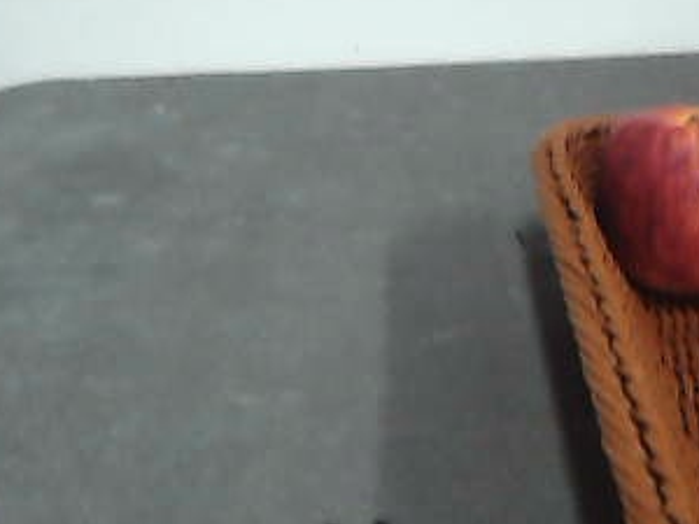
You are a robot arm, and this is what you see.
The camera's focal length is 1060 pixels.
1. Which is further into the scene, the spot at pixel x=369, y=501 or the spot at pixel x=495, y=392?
The spot at pixel x=495, y=392.
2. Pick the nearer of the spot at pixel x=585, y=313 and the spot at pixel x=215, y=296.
The spot at pixel x=585, y=313.
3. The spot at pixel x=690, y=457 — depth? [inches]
Roughly 12.5in.
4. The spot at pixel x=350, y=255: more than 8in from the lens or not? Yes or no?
Yes.
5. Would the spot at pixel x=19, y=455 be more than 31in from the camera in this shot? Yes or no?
No.
